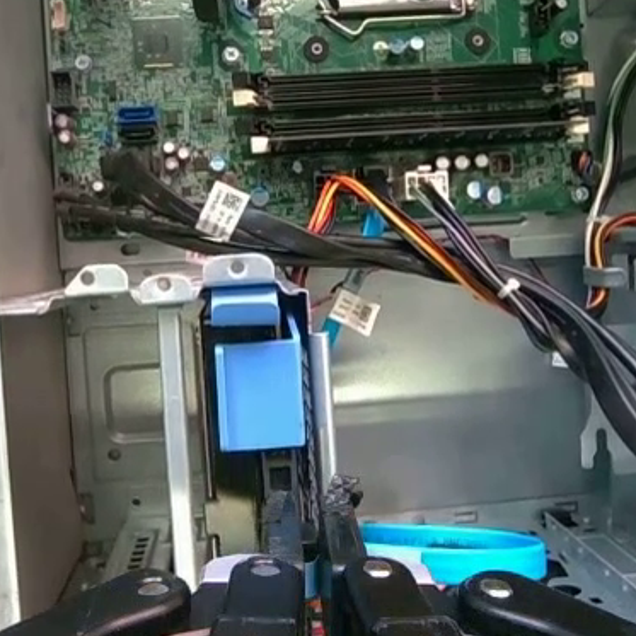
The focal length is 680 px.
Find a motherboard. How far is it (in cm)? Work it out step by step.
Position in the image: (280, 16)
Endpoints: (48, 31), (580, 31)
Size in the image = 580 − 48 = 532 px
Actual size ≈ 24.4 cm
Distance from the camera = focal length × actual size / size in the image = 680 × 24.4 / 532 = 31.2 cm
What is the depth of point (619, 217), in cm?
29.1
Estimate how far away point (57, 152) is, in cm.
29.9
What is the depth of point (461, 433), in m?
0.328
